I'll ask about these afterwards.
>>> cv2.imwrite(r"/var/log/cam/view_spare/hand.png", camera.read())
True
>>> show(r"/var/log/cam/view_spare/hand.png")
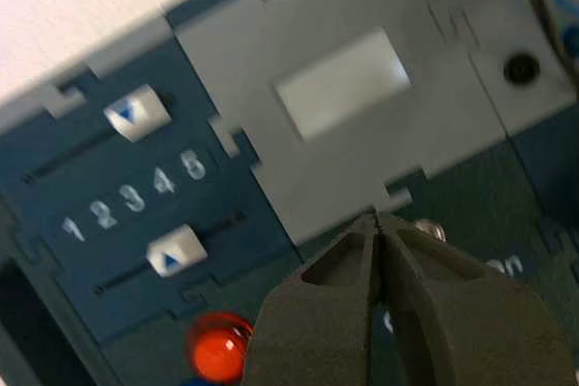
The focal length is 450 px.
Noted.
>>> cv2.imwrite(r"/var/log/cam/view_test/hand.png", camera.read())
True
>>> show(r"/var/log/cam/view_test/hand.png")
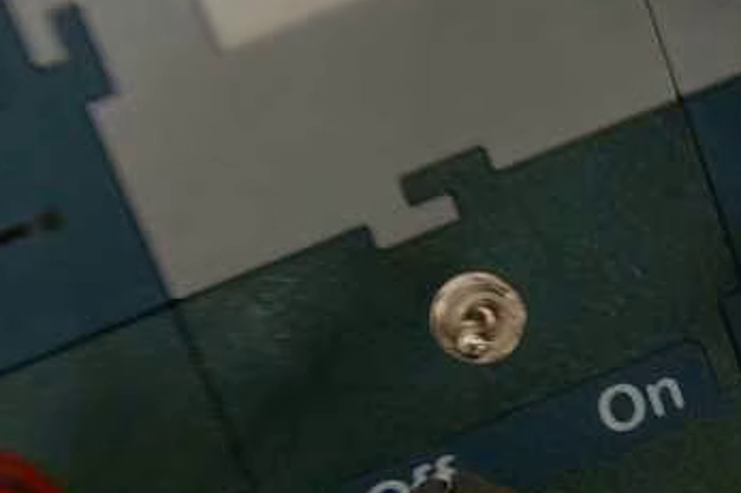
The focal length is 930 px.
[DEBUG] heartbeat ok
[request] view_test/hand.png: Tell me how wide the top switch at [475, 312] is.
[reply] Just about 0.7 in.
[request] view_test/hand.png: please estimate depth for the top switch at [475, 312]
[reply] Roughly 6.7 in.
